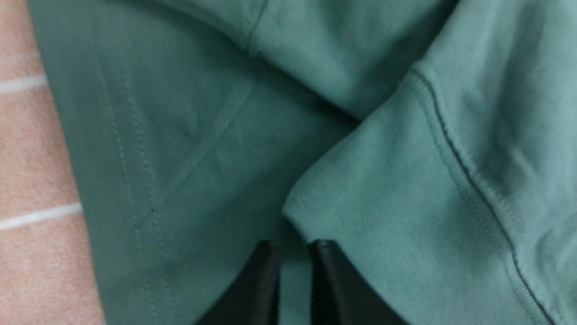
The spot at (x=274, y=30) sits 4.8 inches from the camera.
From the lens, the spot at (x=53, y=261) is about 5.0 inches away.
From where the picture was taken, the spot at (x=441, y=209) is about 4.9 inches away.
As far as I can tell, the spot at (x=150, y=202) is 5.0 inches from the camera.
The distance between the lens and the spot at (x=331, y=93) is 4.9 inches.
The camera is separated from the spot at (x=178, y=235) by 5.0 inches.
The Euclidean distance from the spot at (x=331, y=93) to the spot at (x=150, y=202) measures 2.6 inches.
